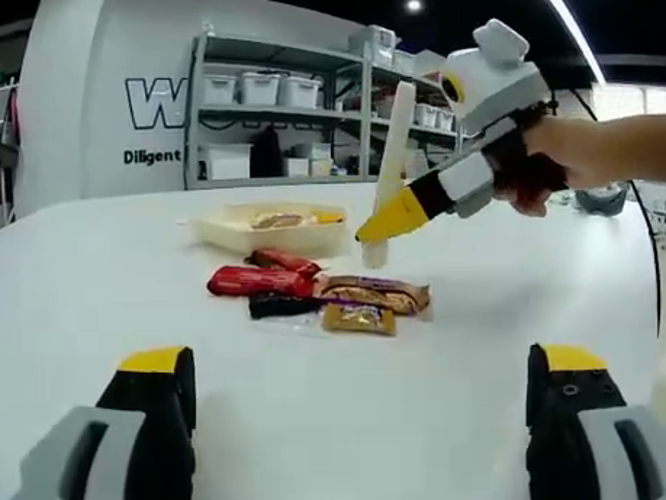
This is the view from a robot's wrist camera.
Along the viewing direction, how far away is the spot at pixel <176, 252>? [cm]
33.4cm, roughly.
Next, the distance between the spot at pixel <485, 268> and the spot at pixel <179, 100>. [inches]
It comes to 108.9in.
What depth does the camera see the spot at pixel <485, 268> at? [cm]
Approximately 29.3cm.
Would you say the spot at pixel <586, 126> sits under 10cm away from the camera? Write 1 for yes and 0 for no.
0
